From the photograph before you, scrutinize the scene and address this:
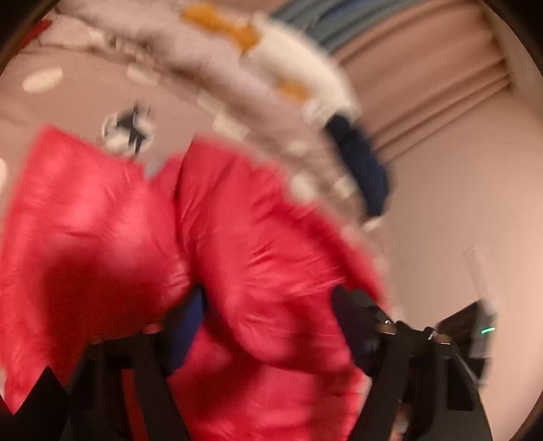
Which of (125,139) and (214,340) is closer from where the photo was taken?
(214,340)

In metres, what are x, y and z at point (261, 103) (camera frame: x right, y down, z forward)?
(-0.015, -0.214, 0.299)

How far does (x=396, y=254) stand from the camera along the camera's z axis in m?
1.02

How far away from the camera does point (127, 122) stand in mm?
163

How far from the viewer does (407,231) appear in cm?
101.7

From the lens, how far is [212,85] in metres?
0.27

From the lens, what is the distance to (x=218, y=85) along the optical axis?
10.69 inches

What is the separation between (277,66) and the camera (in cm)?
39.8

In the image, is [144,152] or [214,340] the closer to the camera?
[214,340]

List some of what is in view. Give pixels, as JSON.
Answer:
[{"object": "shiny red puffer jacket", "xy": [238, 244]}]

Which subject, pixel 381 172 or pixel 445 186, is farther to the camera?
pixel 445 186

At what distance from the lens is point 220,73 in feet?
0.85

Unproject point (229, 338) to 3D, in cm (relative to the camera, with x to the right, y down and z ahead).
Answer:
(-2.5, 6.4, 11.5)

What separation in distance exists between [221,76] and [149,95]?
126mm

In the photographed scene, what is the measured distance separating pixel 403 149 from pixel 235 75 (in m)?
1.38

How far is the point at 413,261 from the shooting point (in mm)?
928

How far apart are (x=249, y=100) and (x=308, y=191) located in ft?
0.65

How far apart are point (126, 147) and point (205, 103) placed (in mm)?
166
